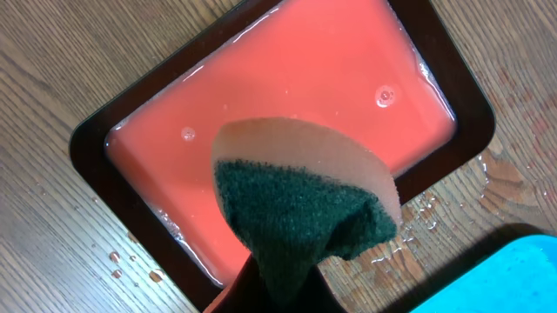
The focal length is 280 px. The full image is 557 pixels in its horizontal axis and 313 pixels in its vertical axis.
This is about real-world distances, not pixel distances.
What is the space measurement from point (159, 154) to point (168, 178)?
0.071 ft

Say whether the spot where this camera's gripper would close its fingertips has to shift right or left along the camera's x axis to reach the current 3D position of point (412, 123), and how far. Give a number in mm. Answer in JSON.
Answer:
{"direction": "right", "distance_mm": 115}

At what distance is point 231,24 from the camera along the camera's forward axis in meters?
0.20

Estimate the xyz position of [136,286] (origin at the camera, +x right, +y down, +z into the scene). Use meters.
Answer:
(-0.131, 0.119, 0.258)

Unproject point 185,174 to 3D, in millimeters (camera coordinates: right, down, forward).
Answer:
(-78, 14, 238)

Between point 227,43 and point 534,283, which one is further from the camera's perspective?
point 534,283

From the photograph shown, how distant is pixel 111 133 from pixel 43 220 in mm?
105

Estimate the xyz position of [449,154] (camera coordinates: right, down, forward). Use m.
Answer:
(0.140, -0.003, 0.231)

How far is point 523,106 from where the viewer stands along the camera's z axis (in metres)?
0.25

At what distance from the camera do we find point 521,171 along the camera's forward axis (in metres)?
0.26

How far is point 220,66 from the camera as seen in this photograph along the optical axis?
0.23 m

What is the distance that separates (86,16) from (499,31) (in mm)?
343

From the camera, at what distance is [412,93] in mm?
236

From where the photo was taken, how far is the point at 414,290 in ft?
0.90

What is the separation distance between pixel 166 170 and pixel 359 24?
0.20 meters

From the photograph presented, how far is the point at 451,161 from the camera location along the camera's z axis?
223 millimetres

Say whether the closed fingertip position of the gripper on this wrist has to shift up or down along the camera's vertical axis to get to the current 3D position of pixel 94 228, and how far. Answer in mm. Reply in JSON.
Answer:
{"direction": "down", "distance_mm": 29}

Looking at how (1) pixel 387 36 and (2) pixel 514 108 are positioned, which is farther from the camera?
(2) pixel 514 108

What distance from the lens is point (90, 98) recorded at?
0.23 metres

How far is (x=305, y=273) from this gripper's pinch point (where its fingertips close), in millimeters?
28

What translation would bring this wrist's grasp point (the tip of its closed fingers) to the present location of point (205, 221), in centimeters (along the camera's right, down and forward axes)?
(-6.2, 2.2, 15.0)

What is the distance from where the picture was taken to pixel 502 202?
26.4 centimetres

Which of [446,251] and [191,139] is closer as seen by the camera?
[191,139]

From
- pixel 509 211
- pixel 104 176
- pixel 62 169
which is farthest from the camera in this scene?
pixel 509 211

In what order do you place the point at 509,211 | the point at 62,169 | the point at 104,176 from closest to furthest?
the point at 104,176
the point at 62,169
the point at 509,211

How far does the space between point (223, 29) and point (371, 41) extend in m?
0.12

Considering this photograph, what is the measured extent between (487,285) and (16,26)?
471 millimetres
